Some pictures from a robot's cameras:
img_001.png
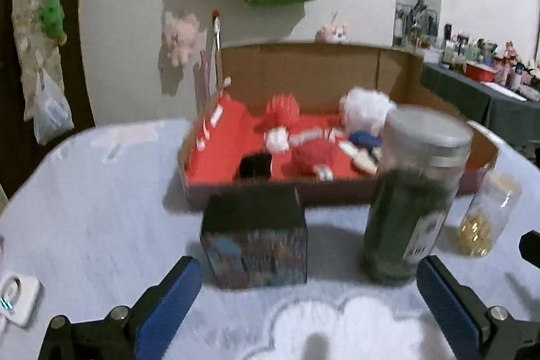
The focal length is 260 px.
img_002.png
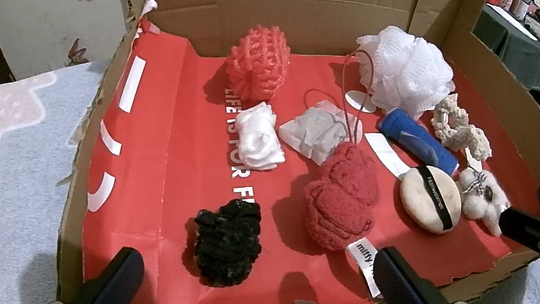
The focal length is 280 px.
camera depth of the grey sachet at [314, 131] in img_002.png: 19.8 cm
